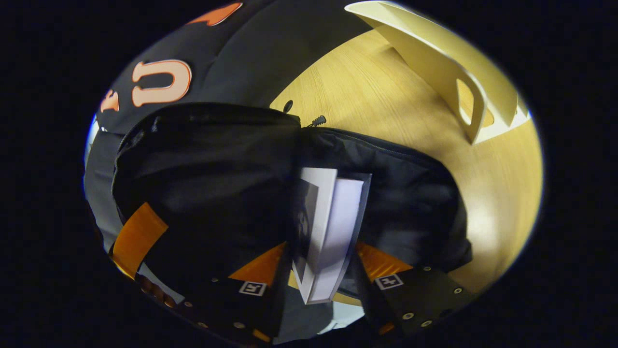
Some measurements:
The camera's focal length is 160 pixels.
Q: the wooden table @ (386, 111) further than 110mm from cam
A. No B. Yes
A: B
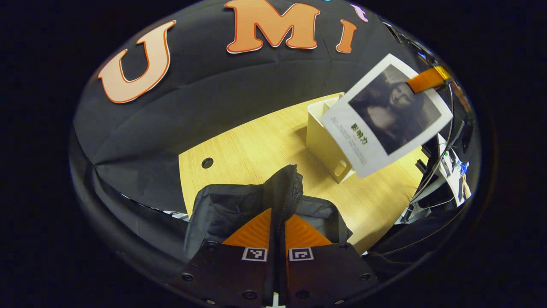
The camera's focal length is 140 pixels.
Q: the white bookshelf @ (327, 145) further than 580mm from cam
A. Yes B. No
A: B
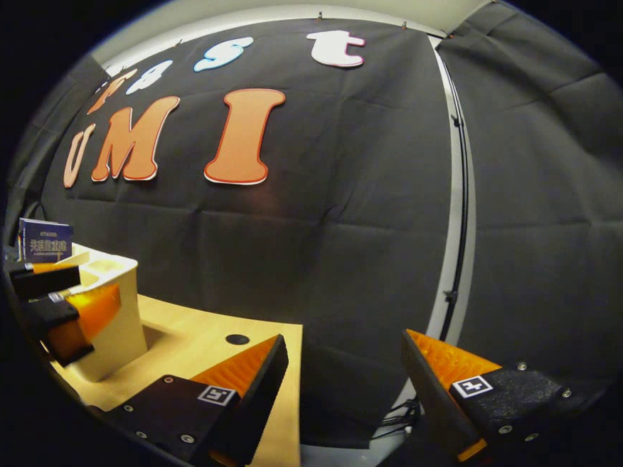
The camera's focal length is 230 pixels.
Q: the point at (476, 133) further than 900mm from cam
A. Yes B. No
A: B
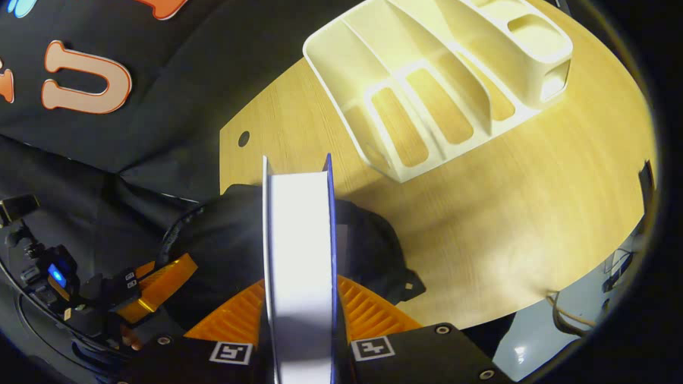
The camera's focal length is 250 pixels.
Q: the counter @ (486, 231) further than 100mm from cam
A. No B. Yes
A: B
